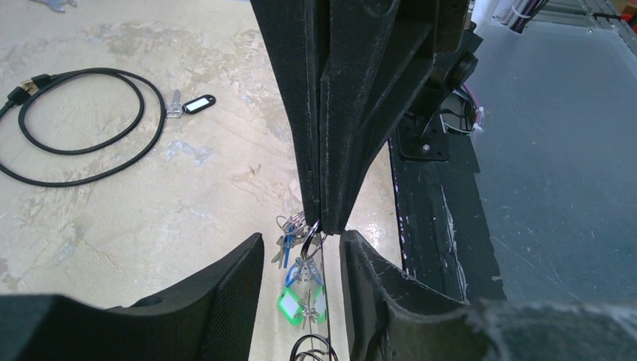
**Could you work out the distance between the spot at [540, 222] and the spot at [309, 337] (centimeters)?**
32.6

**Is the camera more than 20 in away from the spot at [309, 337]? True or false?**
false

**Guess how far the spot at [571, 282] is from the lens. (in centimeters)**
37.5

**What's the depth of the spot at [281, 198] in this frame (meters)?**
0.390

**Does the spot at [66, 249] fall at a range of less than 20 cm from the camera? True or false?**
false

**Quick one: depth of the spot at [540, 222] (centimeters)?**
41.3

